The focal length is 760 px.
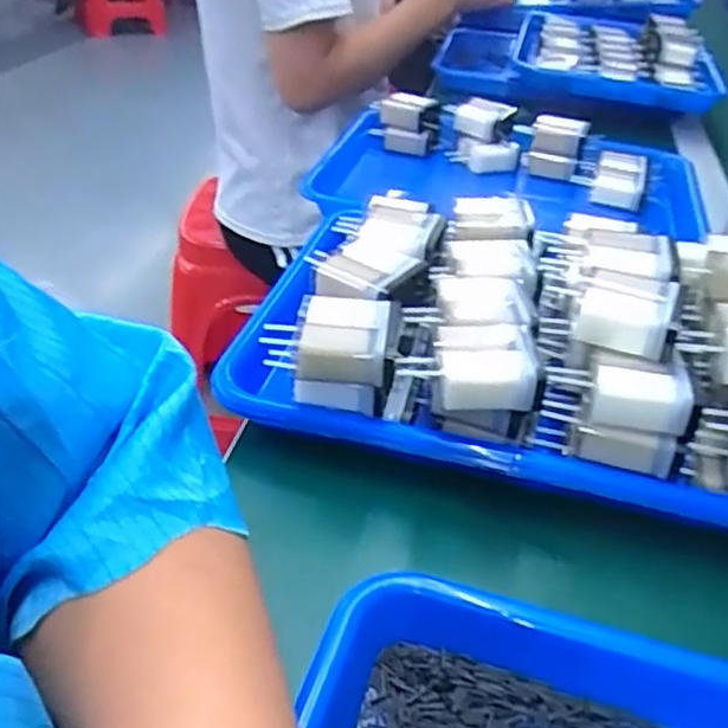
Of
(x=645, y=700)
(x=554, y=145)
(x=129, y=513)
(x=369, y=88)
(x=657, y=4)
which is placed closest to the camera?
(x=129, y=513)

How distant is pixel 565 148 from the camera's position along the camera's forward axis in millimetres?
722

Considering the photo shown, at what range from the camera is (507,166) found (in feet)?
2.42

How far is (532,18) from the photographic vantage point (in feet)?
3.67

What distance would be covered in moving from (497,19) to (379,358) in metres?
0.87

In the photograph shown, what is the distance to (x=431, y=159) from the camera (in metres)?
0.76

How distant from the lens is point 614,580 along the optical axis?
369mm

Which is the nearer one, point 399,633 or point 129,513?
point 129,513

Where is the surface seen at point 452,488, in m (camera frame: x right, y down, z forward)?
(0.046, 0.064, 0.391)

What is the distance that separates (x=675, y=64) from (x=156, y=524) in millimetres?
903

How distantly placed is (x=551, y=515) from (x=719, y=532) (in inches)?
3.23

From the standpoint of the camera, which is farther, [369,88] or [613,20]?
[613,20]

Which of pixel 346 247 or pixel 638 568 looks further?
pixel 346 247

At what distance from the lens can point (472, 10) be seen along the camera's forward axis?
1054mm

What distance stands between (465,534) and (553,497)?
51 mm

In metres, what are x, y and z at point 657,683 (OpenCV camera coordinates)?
(0.113, 0.123, 0.289)

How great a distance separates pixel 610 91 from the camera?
0.85m

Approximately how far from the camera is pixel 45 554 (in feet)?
0.81

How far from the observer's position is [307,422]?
0.38 m

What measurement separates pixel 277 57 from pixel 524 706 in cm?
83.1

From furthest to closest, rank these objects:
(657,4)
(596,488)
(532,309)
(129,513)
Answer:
(657,4) → (532,309) → (596,488) → (129,513)

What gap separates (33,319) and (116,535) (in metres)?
0.08

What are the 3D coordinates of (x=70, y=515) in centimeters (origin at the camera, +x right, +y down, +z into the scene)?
(-9.8, 5.1, 25.6)
